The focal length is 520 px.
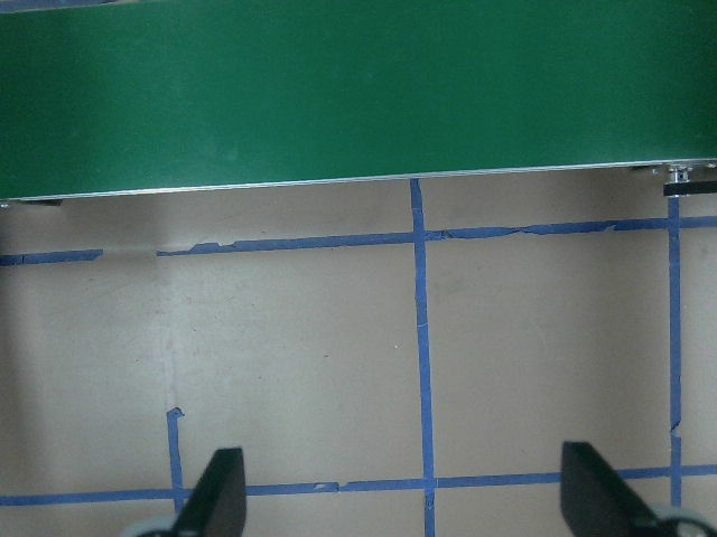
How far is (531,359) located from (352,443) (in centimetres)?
19.3

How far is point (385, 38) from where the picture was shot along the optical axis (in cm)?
40.5

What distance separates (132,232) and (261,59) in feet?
0.698

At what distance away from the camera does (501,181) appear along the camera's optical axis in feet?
1.601

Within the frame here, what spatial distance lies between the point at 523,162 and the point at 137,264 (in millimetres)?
365

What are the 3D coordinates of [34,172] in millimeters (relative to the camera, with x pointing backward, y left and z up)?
(-411, 262, 76)

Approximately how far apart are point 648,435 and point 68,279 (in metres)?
0.583

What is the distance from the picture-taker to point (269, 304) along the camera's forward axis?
500mm

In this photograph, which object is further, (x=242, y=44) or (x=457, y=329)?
(x=457, y=329)

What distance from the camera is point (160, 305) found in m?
0.502

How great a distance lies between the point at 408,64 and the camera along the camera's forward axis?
1.331 feet

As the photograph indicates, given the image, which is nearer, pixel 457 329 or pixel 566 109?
pixel 566 109

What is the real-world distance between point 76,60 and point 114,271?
0.631ft

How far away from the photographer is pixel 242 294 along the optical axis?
19.69 inches

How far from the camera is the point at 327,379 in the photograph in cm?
50.5

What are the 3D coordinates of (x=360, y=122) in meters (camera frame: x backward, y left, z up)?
(-0.408, 0.002, 0.115)

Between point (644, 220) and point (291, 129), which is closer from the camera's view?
point (291, 129)

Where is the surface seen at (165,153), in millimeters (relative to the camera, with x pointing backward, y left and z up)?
(-410, 156, 90)

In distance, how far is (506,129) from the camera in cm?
40.9

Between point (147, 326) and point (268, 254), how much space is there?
0.138 meters

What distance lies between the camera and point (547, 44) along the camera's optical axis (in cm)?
40.5
